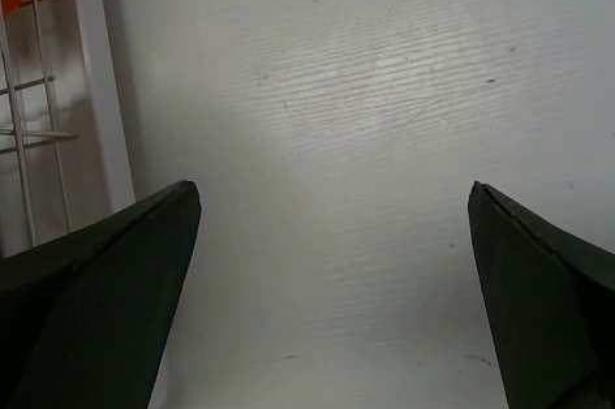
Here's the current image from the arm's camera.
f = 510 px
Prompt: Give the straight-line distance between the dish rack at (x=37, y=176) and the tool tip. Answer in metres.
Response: 0.30 metres

